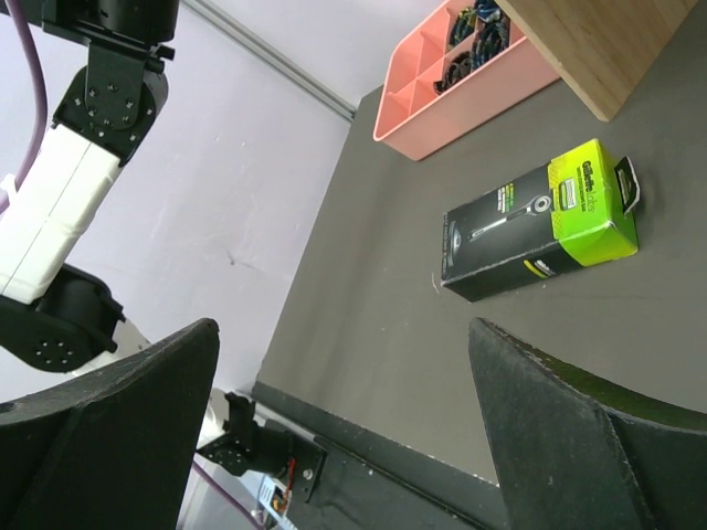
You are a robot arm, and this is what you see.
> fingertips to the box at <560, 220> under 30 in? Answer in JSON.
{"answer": true}
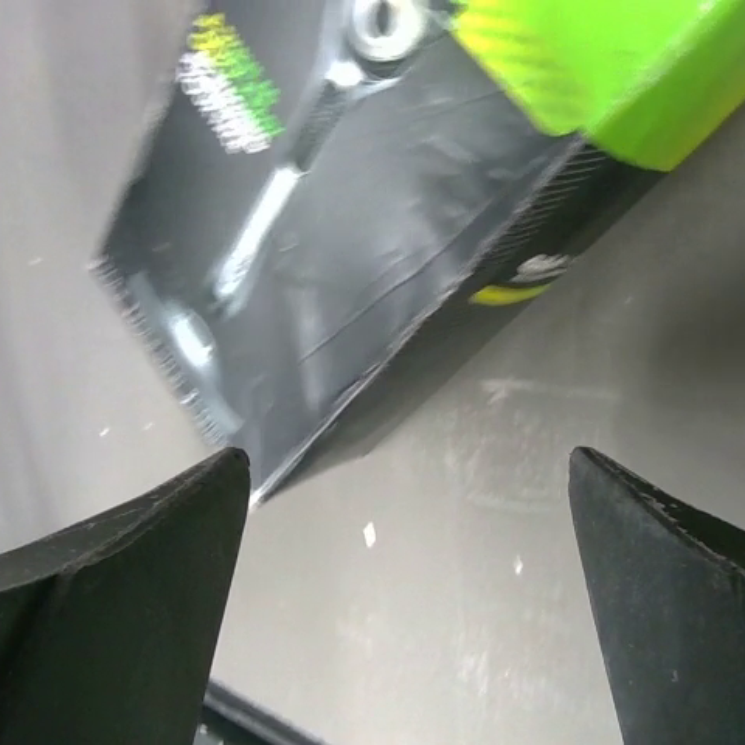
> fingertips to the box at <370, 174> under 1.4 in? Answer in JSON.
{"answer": false}
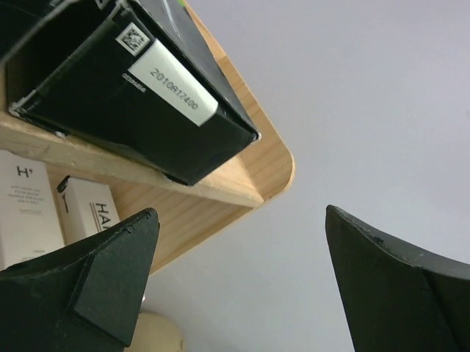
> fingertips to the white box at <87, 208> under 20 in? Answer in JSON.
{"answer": true}
